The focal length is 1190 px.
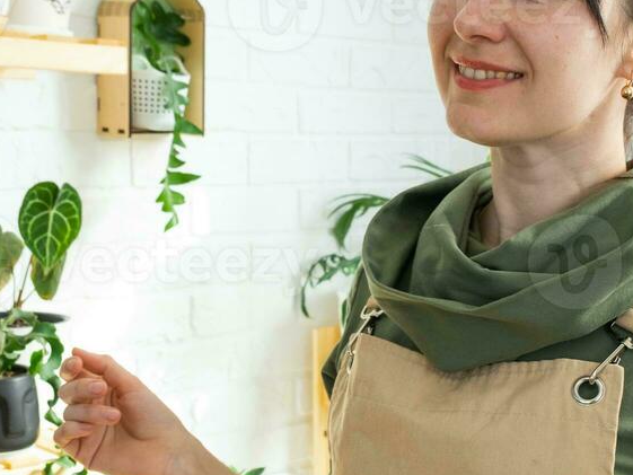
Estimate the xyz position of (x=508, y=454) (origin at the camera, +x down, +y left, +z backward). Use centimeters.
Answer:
(19, -17, -103)

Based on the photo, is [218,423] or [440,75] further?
[218,423]

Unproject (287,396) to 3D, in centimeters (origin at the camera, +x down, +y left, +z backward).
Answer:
(30, 6, -225)

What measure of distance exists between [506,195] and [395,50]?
129 centimetres

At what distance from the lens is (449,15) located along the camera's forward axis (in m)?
1.12

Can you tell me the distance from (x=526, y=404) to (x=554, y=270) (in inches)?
5.0

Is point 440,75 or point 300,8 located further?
point 300,8

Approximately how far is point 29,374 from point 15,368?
0.02 metres

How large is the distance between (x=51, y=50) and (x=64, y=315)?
1.43ft

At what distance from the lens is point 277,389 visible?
223 cm

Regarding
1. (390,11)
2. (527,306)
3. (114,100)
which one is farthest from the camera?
(390,11)

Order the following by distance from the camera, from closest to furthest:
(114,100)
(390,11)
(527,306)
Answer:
1. (527,306)
2. (114,100)
3. (390,11)

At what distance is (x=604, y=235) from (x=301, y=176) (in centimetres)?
122

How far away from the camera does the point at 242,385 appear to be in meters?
2.17

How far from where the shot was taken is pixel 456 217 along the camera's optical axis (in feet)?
3.97

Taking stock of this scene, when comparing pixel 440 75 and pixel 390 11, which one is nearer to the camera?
pixel 440 75

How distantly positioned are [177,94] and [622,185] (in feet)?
3.18

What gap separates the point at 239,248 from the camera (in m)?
2.15

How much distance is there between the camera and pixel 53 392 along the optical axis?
1.76 metres

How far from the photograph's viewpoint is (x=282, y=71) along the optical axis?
7.19 feet

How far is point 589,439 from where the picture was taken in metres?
0.99

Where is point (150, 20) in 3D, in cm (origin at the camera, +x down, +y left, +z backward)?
(-35, 27, -195)

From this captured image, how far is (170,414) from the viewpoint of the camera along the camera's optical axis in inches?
47.0
